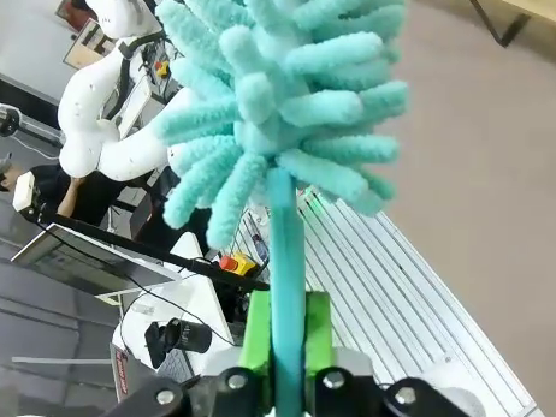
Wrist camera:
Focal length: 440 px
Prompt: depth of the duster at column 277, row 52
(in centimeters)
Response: 10.3 centimeters.

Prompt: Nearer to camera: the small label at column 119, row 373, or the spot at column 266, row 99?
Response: The spot at column 266, row 99.

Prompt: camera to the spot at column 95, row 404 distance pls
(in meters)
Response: 2.947 meters.

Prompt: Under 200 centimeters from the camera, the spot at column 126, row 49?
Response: Yes.

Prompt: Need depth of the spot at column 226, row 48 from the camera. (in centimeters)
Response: 9.8 centimeters.

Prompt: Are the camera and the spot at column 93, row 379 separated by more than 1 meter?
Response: Yes.

